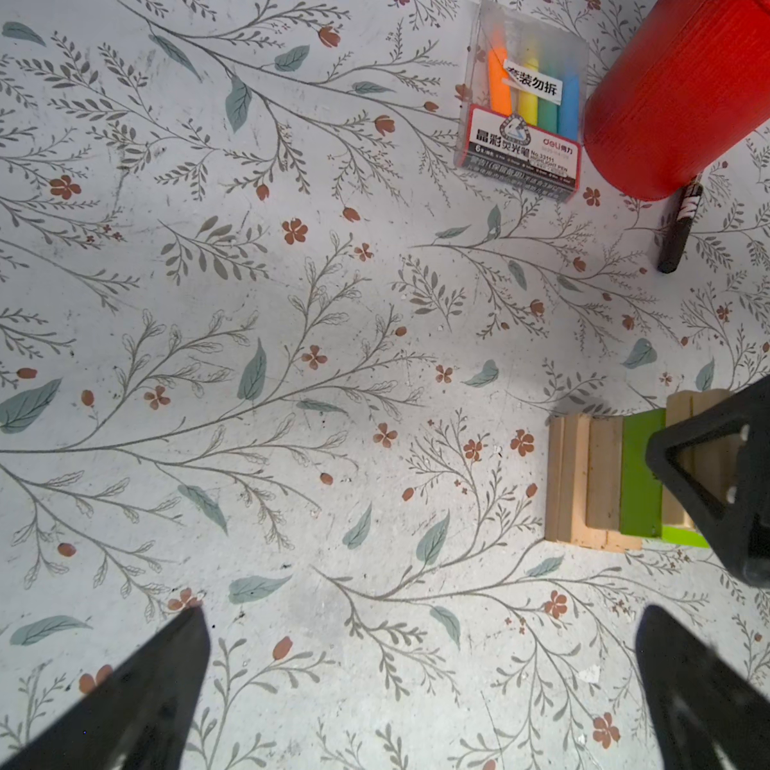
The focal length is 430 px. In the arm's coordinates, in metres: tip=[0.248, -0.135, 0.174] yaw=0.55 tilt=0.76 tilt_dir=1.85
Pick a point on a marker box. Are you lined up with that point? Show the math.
Marker box: at (521, 119)
Spot straight below the gripper: (345, 558)
Gap right in the picture ≈ 0.115 m
Gap up in the picture ≈ 0.289 m
Picture right, in the arm's axes = (cos(yaw), sin(yaw)) = (cos(0.55), sin(0.55)) = (0.853, 0.523)
Picture up, in the arm's axes = (-sin(yaw), cos(yaw)) = (-0.523, 0.853)
Move = gap right × picture right + gap up × picture up = 0.115 × (0.853, 0.523) + 0.289 × (-0.523, 0.853) = (-0.053, 0.307) m
New position = tip + move = (0.248, -0.135) + (-0.053, 0.307) = (0.195, 0.172) m
Distance to move = √((-0.053)² + 0.307²) = 0.312 m
Lined up (within 0.02 m)? 0.312 ≥ 0.02, so no
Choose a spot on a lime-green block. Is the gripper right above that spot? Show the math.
Lime-green block: at (641, 487)
Spot straight below the gripper: (345, 558)
Gap right in the picture ≈ 0.141 m
Gap up in the picture ≈ 0.034 m
Picture right, in the arm's axes = (cos(yaw), sin(yaw)) = (cos(0.55), sin(0.55)) = (0.853, 0.523)
Picture up, in the arm's axes = (-sin(yaw), cos(yaw)) = (-0.523, 0.853)
Move = gap right × picture right + gap up × picture up = 0.141 × (0.853, 0.523) + 0.034 × (-0.523, 0.853) = (0.102, 0.103) m
New position = tip + move = (0.248, -0.135) + (0.102, 0.103) = (0.350, -0.032) m
Distance to move = √(0.102² + 0.103²) = 0.145 m
Lined up (within 0.02 m)? 0.145 ≥ 0.02, so no
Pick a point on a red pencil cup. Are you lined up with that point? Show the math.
Red pencil cup: at (713, 65)
Spot straight below the gripper: (345, 558)
Gap right in the picture ≈ 0.200 m
Gap up in the picture ≈ 0.269 m
Picture right, in the arm's axes = (cos(yaw), sin(yaw)) = (cos(0.55), sin(0.55)) = (0.853, 0.523)
Picture up, in the arm's axes = (-sin(yaw), cos(yaw)) = (-0.523, 0.853)
Move = gap right × picture right + gap up × picture up = 0.200 × (0.853, 0.523) + 0.269 × (-0.523, 0.853) = (0.030, 0.334) m
New position = tip + move = (0.248, -0.135) + (0.030, 0.334) = (0.278, 0.199) m
Distance to move = √(0.030² + 0.334²) = 0.335 m
Lined up (within 0.02 m)? 0.335 ≥ 0.02, so no
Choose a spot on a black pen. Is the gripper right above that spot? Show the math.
Black pen: at (675, 239)
Spot straight below the gripper: (345, 558)
Gap right in the picture ≈ 0.250 m
Gap up in the picture ≈ 0.220 m
Picture right, in the arm's axes = (cos(yaw), sin(yaw)) = (cos(0.55), sin(0.55)) = (0.853, 0.523)
Picture up, in the arm's axes = (-sin(yaw), cos(yaw)) = (-0.523, 0.853)
Move = gap right × picture right + gap up × picture up = 0.250 × (0.853, 0.523) + 0.220 × (-0.523, 0.853) = (0.098, 0.318) m
New position = tip + move = (0.248, -0.135) + (0.098, 0.318) = (0.346, 0.183) m
Distance to move = √(0.098² + 0.318²) = 0.333 m
Lined up (within 0.02 m)? 0.333 ≥ 0.02, so no
